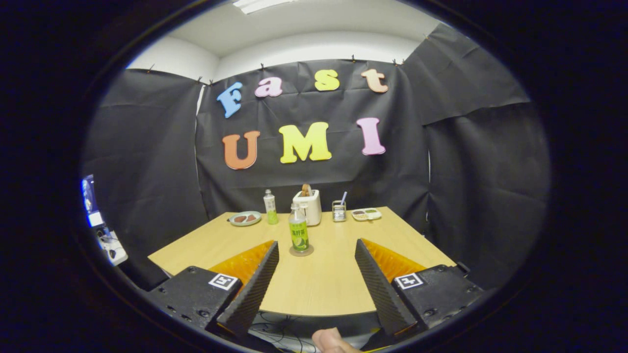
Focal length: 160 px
(1) The wooden table at <314, 285> closer than 0.2 m to the lens? Reply YES or NO.
Solution: NO
(2) Which one is more distant from the lens: the toaster or the surface at <350, 111>? Answer in a sentence.
Solution: Between the toaster and the surface at <350, 111>, the greater distance from the camera belongs to the surface at <350, 111>.
(3) distance the surface at <333, 292> and the bottle at <298, 230>
Answer in a sentence.
Solution: The direct distance between the surface at <333, 292> and the bottle at <298, 230> works out to 0.283 m.
